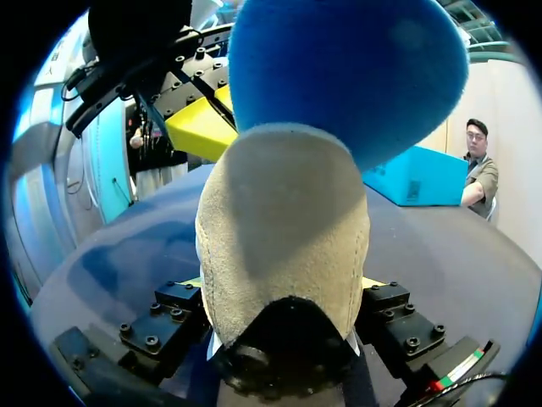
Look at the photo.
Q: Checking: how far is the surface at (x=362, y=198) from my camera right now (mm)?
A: The depth is 61 millimeters.
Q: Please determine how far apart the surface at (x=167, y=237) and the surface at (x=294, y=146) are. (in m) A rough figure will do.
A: I get 0.25 meters.
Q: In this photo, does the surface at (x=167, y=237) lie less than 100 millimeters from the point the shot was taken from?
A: no
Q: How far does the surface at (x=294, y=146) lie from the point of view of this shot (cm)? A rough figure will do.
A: 5 centimeters.
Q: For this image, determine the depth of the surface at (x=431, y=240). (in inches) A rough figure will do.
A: Estimated at 8 inches.
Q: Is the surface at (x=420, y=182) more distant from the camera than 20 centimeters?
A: yes
